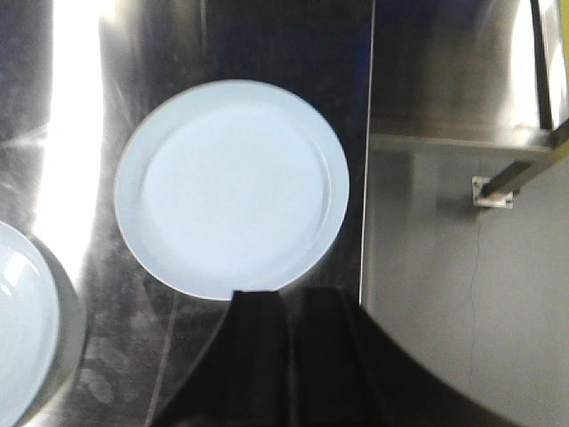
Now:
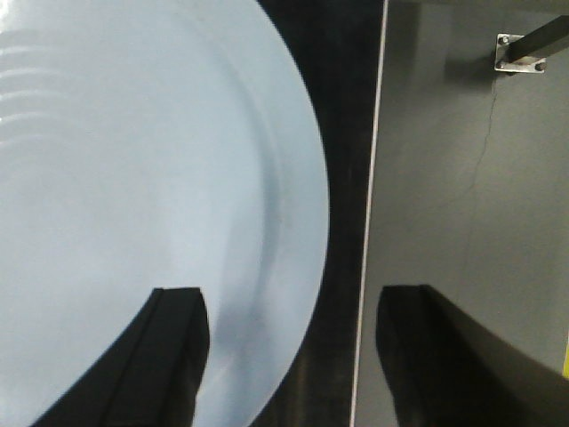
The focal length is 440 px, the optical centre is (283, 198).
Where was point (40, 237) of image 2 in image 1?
[224, 207]
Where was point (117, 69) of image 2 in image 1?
[259, 144]
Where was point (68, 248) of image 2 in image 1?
[235, 212]
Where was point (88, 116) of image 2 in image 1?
[246, 161]
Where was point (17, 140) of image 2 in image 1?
[218, 169]
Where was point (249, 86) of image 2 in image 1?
[310, 150]
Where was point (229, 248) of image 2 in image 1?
[302, 213]
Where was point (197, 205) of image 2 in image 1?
[288, 195]
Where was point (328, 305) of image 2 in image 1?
[345, 239]
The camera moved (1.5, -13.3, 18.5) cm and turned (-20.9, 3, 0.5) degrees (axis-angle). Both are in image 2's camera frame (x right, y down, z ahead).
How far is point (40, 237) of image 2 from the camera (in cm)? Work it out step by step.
In image 1: (224, 207)
Lens distortion: small
With the camera's turn undone = (224, 207) rotated by (20.9, -3, -0.5) degrees = (195, 40)
Shift in y = 40 - 237 = -197 px
Pixels from centre = 40 - 198 = -158 px
Depth = (focal length × move down - pixels from centre × move ahead) / shift = (440 × (-13.3) - (-158) × 18.5) / (-197) = (-5852 - (-2923)) / (-197) = -2929 / (-197) = 14.9 cm
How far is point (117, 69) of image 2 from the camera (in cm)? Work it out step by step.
In image 1: (259, 144)
Lens distortion: small
With the camera's turn undone = (259, 144) rotated by (20.9, -3, -0.5) degrees = (230, -35)
Shift in x = 230 - 117 = 113 px
Pixels from centre = 230 - 283 = -53 px
Depth = (focal length × move right - pixels from centre × move ahead) / shift = (440 × 1.5 - (-53) × 18.5) / 113 = (660 - (-980.5)) / 113 = 1640.5 / 113 = 14.5 cm
